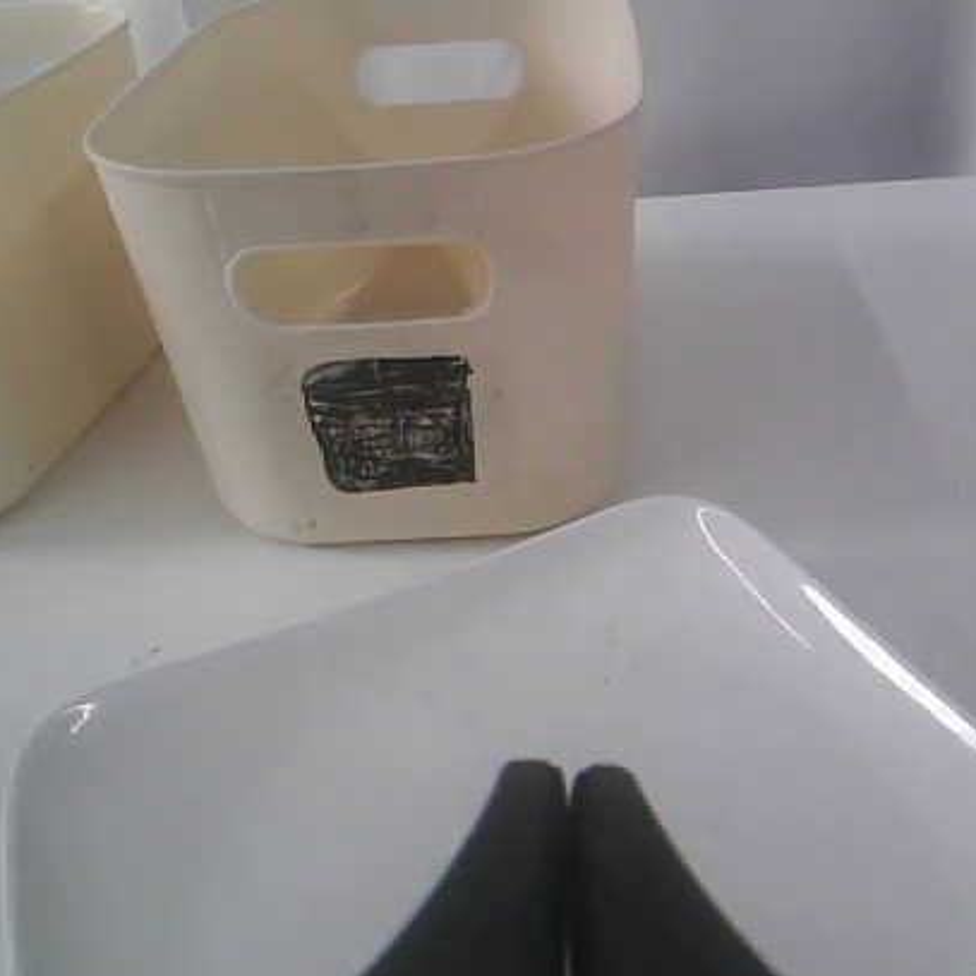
**Question:** If the hand sits mid-frame, which side of it, right or left, has more room to spare because of the large white plate at x=276, y=794?
**Answer:** right

**Question:** Which way should the camera pan to bring the large white plate at x=276, y=794 to the middle of the frame: left or right?
**Answer:** left

